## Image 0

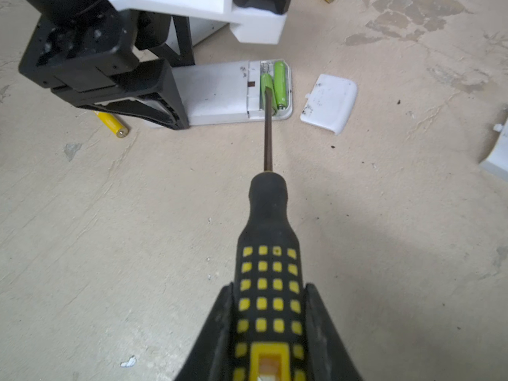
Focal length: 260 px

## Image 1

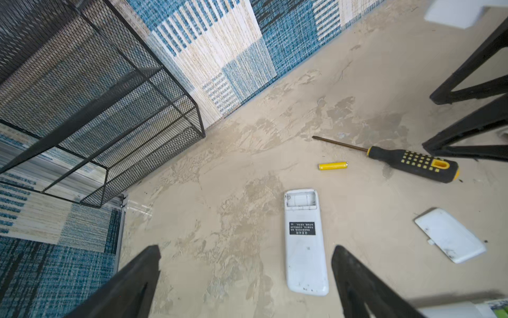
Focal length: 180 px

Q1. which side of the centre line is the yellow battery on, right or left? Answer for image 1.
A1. Right

